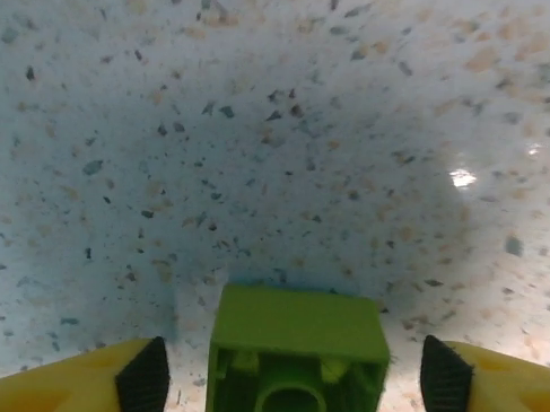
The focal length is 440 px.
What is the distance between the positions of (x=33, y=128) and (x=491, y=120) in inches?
3.48

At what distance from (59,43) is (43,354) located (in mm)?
72

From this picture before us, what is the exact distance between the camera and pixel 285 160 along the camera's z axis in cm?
8.7

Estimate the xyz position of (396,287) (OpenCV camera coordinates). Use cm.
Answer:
(2.7, 1.8, 9.7)

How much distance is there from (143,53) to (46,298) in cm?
5.9

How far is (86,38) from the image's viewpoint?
0.079 metres

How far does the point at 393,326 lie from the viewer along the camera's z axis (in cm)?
10.1

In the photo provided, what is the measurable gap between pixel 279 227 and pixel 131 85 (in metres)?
0.040

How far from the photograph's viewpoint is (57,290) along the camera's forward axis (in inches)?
3.89

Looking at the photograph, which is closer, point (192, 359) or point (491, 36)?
point (491, 36)

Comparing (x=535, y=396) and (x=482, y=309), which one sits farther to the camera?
(x=482, y=309)

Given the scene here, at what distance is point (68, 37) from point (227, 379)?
7.4 centimetres

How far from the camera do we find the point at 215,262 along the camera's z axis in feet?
0.313

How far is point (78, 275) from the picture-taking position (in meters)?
0.097

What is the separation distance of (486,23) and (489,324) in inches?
2.60

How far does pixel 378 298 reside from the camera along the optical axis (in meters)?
0.098

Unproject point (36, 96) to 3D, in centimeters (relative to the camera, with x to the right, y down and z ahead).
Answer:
(-4.5, -2.1, 8.3)

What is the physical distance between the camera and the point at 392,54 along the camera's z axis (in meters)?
0.079

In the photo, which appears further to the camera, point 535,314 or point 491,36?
point 535,314

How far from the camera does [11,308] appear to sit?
101 mm

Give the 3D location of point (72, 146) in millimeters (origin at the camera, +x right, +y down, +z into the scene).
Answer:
(-39, -12, 87)
